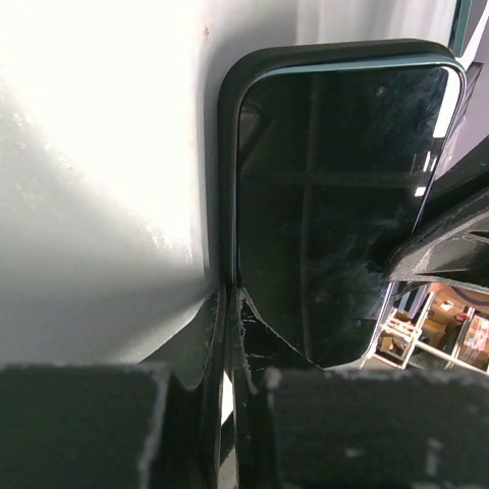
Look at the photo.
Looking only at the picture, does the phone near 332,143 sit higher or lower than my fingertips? Higher.
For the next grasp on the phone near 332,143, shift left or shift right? Right.
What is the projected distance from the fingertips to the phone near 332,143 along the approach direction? Approx. 0.8 inches.
